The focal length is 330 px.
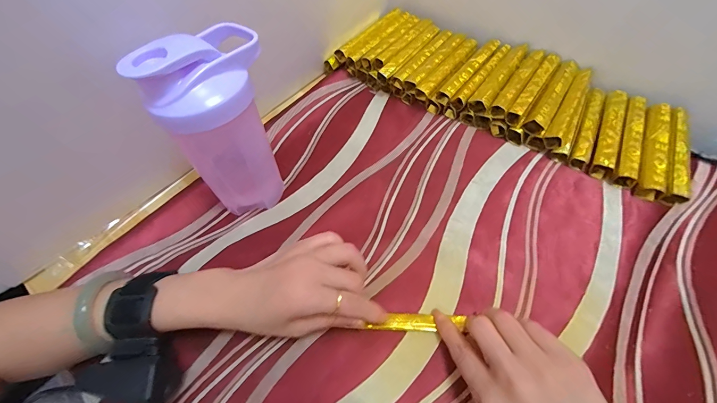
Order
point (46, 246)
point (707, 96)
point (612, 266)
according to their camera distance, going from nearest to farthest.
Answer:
point (612, 266), point (46, 246), point (707, 96)

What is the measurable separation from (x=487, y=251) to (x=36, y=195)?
0.433 meters

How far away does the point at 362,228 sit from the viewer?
0.346 m

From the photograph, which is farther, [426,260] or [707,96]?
[707,96]

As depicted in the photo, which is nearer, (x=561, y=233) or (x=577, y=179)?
(x=561, y=233)

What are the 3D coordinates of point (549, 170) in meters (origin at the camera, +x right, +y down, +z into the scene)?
(0.219, -0.036, 0.372)

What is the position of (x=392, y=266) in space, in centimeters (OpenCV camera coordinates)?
(3.4, 6.4, 32.1)

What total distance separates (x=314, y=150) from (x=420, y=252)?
19.1 centimetres

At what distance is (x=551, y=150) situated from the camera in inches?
14.80

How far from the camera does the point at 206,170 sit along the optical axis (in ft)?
1.151

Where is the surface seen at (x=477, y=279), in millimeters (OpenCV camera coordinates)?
(112, 73, 307)

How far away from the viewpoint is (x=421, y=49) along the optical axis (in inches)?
18.39

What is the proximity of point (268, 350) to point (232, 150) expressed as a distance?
0.195 metres

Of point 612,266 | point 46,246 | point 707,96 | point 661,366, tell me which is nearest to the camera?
point 661,366

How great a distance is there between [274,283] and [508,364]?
0.175 m

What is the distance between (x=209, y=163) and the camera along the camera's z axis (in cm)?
34.5

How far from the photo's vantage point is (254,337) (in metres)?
0.290

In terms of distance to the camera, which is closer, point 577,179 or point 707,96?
point 577,179

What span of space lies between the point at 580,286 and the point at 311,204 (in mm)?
276

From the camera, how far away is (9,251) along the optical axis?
315mm

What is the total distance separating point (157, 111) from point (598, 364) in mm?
399

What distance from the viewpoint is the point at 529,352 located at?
0.707 ft

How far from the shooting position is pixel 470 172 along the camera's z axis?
0.380m
